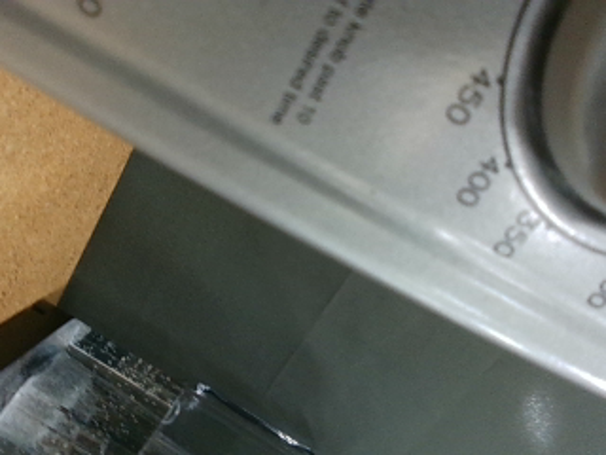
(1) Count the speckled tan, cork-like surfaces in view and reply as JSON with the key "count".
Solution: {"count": 1}
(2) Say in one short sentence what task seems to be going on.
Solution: The robot or hand-held gripper seems to be working near the control panel of an oven, perhaps to turn its dial.
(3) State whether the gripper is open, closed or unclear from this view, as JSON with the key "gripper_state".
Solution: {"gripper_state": "unclear"}
(4) Tell me the distance from the camera to the spot at (163, 236). Report lengths in inches. Roughly is fine.
Solution: 18 in.
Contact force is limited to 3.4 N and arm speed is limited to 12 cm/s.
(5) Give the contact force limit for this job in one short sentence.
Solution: The contact force limit is 3.4 N.
(6) quick q: the dial at (569, 95) under 3 in from the cam? (Y/N)
Solution: Y.
